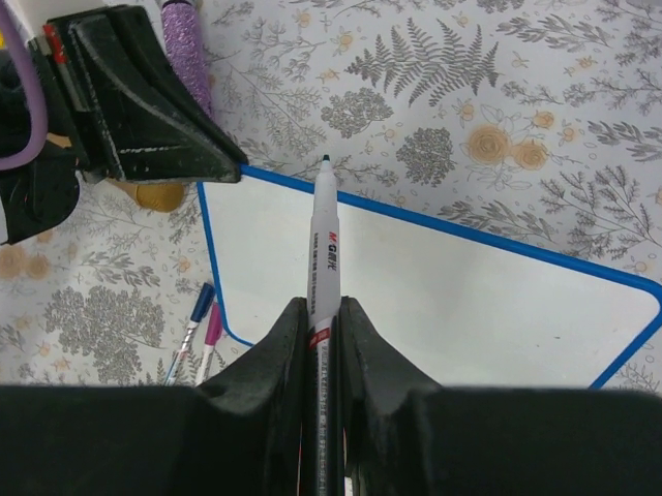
Query: What depth does the camera see the point at (612,257) at? (Unit: centimeters) Answer in a sentence.
Result: The point at (612,257) sits about 40.7 centimeters away.
Query: Please determine how far apart the point at (326,312) and the point at (487,74) are. (Unit: centimeters) Answer in a sentence.
Result: They're about 41.5 centimeters apart.
Query: Work out how far the point at (587,59) is from the camera's viewpoint. (Unit: centimeters) Answer in a sentence.
Result: I'd estimate 44.0 centimeters.
Query: I'd like to know the distance between the point at (612,257) and the point at (235,189). (Unit: centimeters) Tell me briefly.
Result: approx 34.2 centimeters
Query: The point at (587,59) is how far from the point at (452,52)? (Unit: centimeters) Tell me briefly.
Result: Approximately 12.9 centimeters.
Query: Please tell me the depth of the point at (452,52) as seen from the camera. (Unit: centimeters) Tell me briefly.
Result: About 46.7 centimeters.
Query: How much extra distance from the camera does the point at (583,220) have compared with the point at (326,312)? (Unit: centimeters) Tell me briefly.
Result: Close to 29.0 centimeters.
Query: What is the range offset of the point at (487,74) behind the point at (235,189)? (Unit: centimeters) Tell me briefly.
Result: Roughly 15.4 centimeters.
